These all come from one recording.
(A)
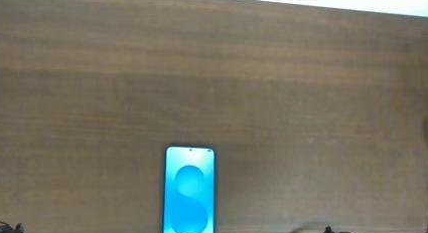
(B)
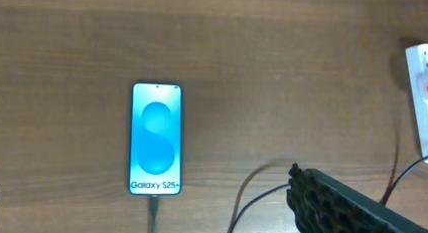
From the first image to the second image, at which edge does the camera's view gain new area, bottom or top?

Bottom

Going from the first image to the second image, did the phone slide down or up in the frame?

Up

